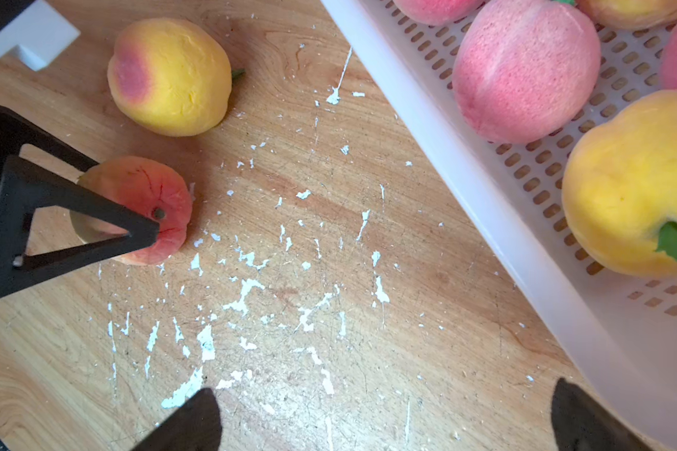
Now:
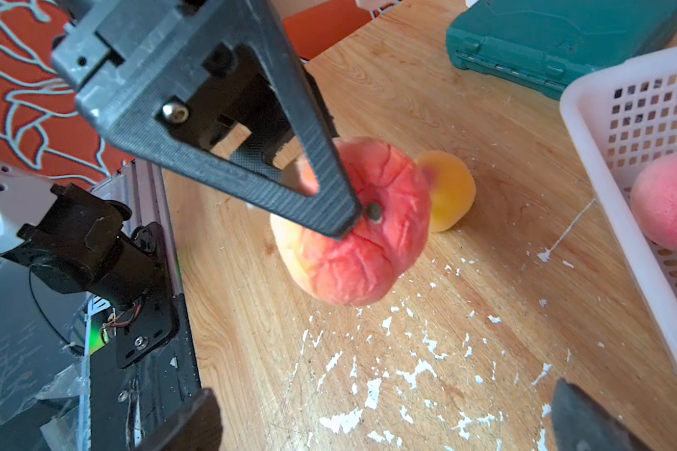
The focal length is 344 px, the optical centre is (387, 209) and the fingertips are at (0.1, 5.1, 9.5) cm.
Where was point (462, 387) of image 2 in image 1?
[293, 283]
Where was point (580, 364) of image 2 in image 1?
[395, 194]
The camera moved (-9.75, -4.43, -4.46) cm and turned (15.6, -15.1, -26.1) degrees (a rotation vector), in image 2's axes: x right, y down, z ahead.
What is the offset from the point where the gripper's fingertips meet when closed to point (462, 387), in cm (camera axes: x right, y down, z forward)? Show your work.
Match in image 1: (293, 283)
Lens distortion: small
With the camera's turn undone = (293, 283) rotated by (-15.6, 15.1, 26.1) degrees = (335, 348)
Shift in x = 335 − 462 = -127 px
Pixels from centre = 335 − 387 = -52 px
Depth = (focal length × move right − pixels from centre × move ahead) / shift = (344 × (-9.75) − (-52) × (-4.46)) / (-127) = (-3354 − 231.92) / (-127) = -3585.92 / (-127) = 28.2 cm
Right of the camera ≈ 6.2 cm
Down from the camera ≈ 13.6 cm
From the fingertips = (right, down, depth) − fingertips = (6.2, 13.6, 28.2) − (0.1, 5.1, 9.5) = (6.1, 8.5, 18.7) cm
If I closed now, would that point be between the fingertips? no
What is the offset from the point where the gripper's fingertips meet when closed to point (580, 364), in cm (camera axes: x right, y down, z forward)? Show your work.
Match in image 1: (395, 194)
Lens distortion: small
With the camera's turn undone = (395, 194) rotated by (-15.6, 15.1, 26.1) degrees = (471, 315)
Shift in x = 471 − 580 = -109 px
Pixels from centre = 471 − 387 = 84 px
Depth = (focal length × move right − pixels from centre × move ahead) / shift = (344 × (-9.75) − 84 × (-4.46)) / (-109) = (-3354 − (-374.64)) / (-109) = -2979.36 / (-109) = 27.3 cm
Right of the camera ≈ 15.4 cm
Down from the camera ≈ 11.5 cm
From the fingertips = (right, down, depth) − fingertips = (15.4, 11.5, 27.3) − (0.1, 5.1, 9.5) = (15.3, 6.4, 17.8) cm
If I closed now, would that point be between the fingertips? no
